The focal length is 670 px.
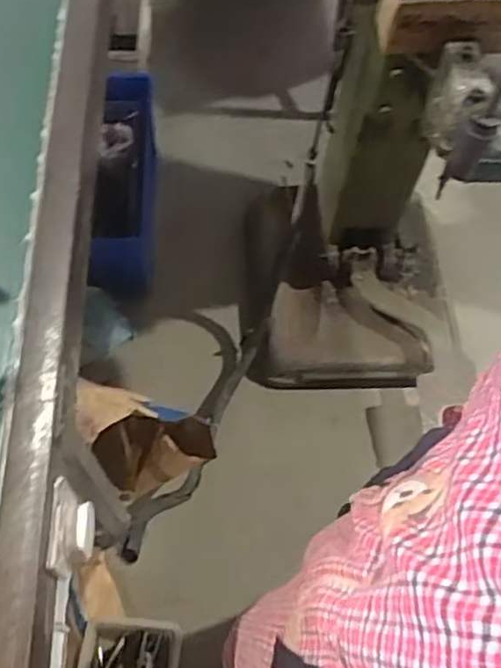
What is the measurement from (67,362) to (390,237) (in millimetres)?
1024

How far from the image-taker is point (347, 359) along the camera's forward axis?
1.54 metres

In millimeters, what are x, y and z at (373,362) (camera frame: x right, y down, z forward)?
(280, 65, 1547)

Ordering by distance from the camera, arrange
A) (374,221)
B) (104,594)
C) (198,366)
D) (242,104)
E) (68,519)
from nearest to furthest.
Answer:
(68,519), (104,594), (374,221), (198,366), (242,104)

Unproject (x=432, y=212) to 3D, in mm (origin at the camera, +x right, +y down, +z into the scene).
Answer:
(515, -345, 1904)

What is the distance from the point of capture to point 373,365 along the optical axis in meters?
1.55

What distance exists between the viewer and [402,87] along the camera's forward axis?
1118mm

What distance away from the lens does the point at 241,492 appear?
4.578 ft

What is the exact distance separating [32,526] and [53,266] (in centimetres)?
29.5

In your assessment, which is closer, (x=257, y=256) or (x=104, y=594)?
(x=104, y=594)

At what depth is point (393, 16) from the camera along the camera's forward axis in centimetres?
94.1

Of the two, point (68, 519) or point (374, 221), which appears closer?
point (68, 519)

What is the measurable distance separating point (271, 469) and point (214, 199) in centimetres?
77.3

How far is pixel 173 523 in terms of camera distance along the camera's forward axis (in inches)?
52.96

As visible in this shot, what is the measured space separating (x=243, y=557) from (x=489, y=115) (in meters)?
0.93

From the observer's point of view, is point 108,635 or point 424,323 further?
point 424,323

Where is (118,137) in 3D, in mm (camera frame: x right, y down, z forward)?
(-315, -468, 1571)

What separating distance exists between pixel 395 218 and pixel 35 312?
1.00 meters

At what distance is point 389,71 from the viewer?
42.26 inches

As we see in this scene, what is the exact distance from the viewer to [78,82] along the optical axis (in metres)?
0.87

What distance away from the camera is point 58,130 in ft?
2.80

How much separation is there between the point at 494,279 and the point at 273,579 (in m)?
1.06

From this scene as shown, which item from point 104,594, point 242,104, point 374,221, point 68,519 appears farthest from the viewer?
point 242,104
